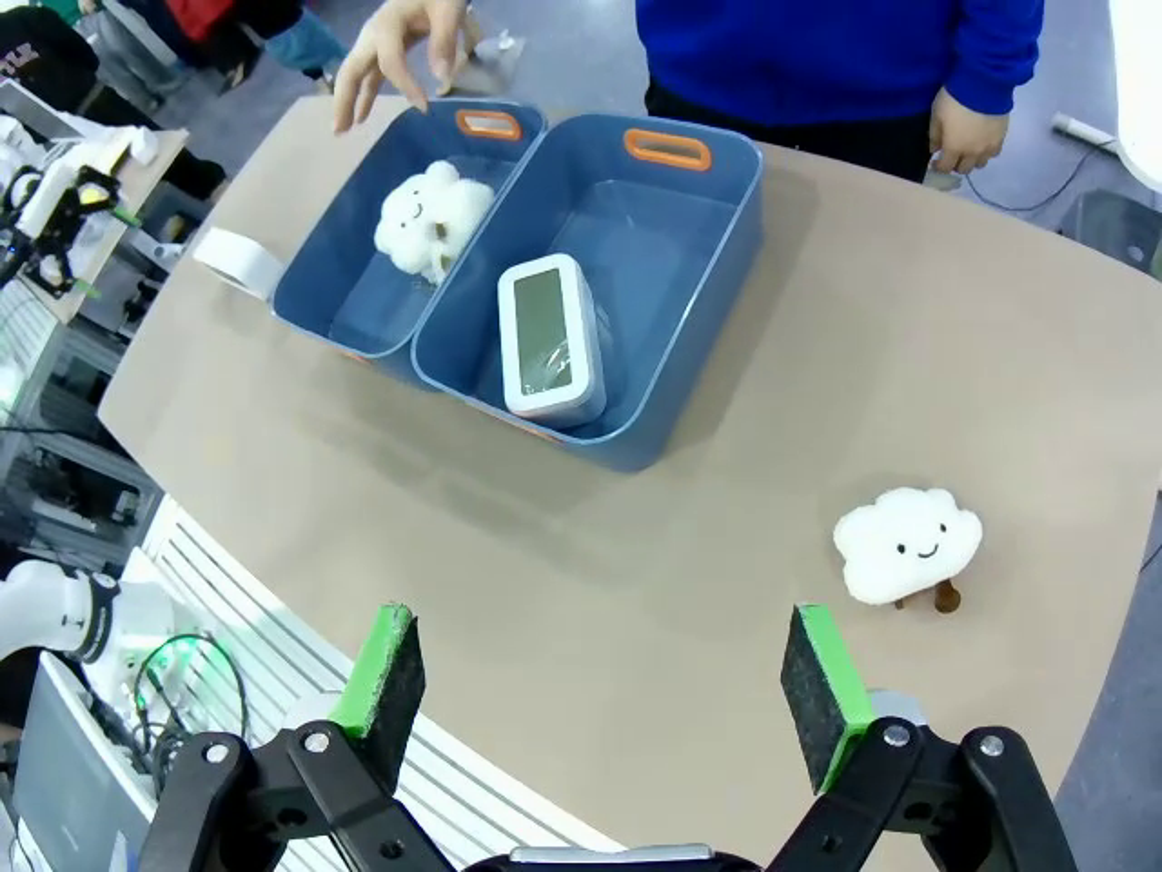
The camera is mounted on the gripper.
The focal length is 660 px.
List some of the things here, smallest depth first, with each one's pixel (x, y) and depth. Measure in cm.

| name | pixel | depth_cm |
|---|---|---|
| white cloud plush toy | [903, 544] | 38.2 |
| white digital clock | [551, 356] | 49.4 |
| white cloud plush toy | [425, 222] | 55.1 |
| blue plastic bin | [661, 218] | 56.4 |
| blue plastic bin | [338, 289] | 64.1 |
| white tape roll | [238, 260] | 66.6 |

